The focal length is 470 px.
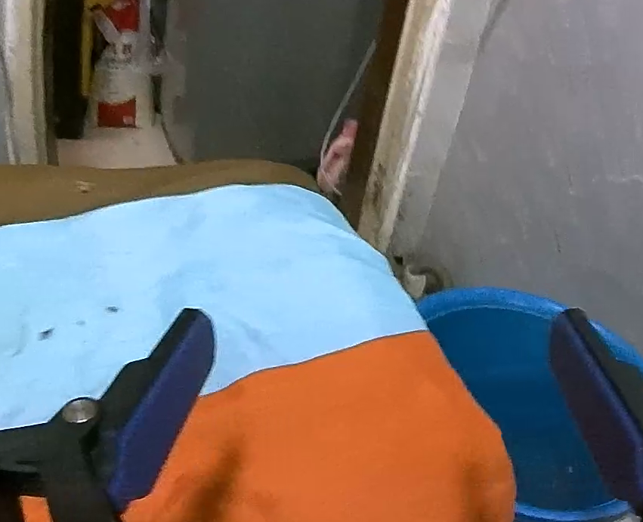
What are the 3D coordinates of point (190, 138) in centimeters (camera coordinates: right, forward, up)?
(-34.7, 114.8, 30.8)

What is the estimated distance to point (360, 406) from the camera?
7.49 inches

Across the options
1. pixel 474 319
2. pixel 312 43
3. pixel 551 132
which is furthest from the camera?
pixel 312 43

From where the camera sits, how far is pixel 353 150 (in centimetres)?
104.6

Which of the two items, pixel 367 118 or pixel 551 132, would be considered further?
pixel 367 118

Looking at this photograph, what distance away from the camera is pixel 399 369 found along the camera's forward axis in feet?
0.673

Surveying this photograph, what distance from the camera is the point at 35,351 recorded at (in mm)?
205

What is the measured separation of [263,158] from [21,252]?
1.045 meters

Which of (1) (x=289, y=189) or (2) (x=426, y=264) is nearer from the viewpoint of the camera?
(1) (x=289, y=189)

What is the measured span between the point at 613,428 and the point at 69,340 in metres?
0.235

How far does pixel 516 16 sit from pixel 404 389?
0.774 metres

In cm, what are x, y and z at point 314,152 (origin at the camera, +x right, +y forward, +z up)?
(-2.1, 128.9, 30.6)

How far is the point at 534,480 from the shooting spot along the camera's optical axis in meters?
0.477

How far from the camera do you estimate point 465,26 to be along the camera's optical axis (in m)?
0.773

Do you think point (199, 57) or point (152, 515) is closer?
point (152, 515)

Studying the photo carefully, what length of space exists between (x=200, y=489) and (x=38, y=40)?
2.281ft

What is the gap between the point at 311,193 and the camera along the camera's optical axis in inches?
12.89

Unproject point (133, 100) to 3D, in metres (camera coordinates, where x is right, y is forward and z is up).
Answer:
(-0.667, 1.448, 0.526)

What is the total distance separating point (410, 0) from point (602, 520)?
33.78 inches

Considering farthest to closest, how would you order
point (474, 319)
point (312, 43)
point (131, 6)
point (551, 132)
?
point (131, 6) → point (312, 43) → point (551, 132) → point (474, 319)

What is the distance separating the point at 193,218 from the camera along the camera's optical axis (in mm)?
282

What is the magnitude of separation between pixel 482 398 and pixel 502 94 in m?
0.570

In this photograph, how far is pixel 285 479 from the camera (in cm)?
16.5
